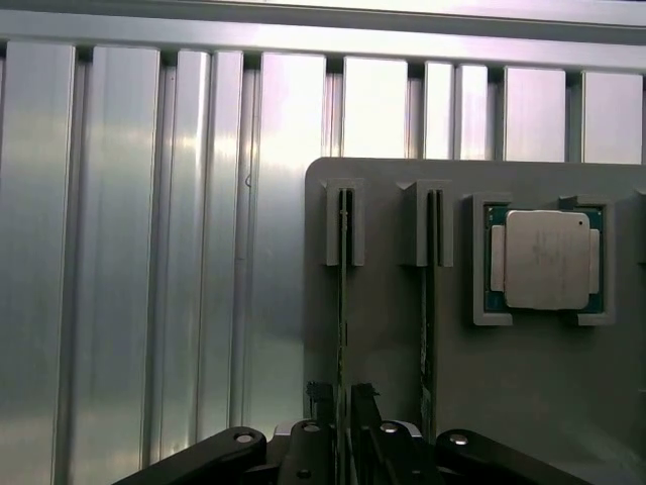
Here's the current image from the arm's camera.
Of the two, the square silver CPU chip @ [545, 259] and the spot at pixel [596, 44], which one is farther back?
The spot at pixel [596, 44]
How far back from the lens is the grey parts holder @ [525, 405]? In inches, please.
7.2 inches
What's the depth of the spot at pixel [38, 302] in this frame? In inches, please.
7.1 inches
For the log: distance between the square silver CPU chip @ [545, 259] and the grey holder tray @ [535, 384]? In inches, please.
2.4 inches
